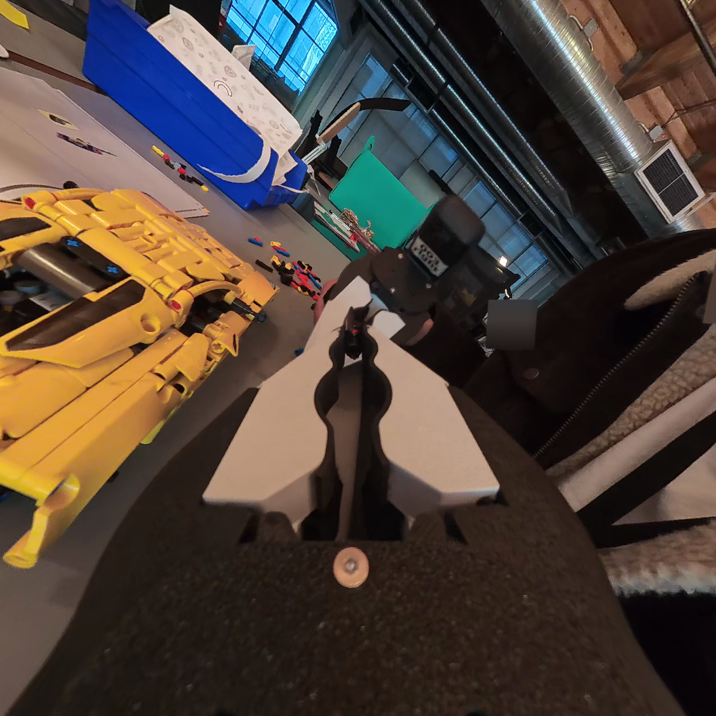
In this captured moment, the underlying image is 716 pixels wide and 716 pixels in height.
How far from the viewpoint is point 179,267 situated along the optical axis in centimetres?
15.3

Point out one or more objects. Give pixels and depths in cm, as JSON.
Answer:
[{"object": "partly built yellow lego car", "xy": [97, 310], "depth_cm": 11.2}, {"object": "blue bin", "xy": [174, 104], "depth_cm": 42.4}]

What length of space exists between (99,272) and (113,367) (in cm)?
4.1

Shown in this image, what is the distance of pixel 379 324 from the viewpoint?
27.3 cm

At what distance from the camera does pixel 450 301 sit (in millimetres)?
1338

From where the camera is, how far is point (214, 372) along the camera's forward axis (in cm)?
21.3

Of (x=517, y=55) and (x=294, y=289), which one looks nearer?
(x=294, y=289)

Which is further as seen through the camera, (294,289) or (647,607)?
(294,289)

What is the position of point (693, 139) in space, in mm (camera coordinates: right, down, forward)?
(3529, -2299, 3157)

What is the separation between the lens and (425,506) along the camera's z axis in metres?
0.066

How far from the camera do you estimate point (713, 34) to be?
218.8 cm

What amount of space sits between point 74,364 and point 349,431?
204 millimetres

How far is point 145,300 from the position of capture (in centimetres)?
12.9

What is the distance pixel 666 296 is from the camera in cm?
24.5

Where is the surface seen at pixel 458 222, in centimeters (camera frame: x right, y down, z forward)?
(7.6, -10.2, 22.7)

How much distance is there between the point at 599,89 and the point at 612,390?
388.9 centimetres

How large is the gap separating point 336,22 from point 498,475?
7.383 metres

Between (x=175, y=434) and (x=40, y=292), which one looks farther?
(x=175, y=434)
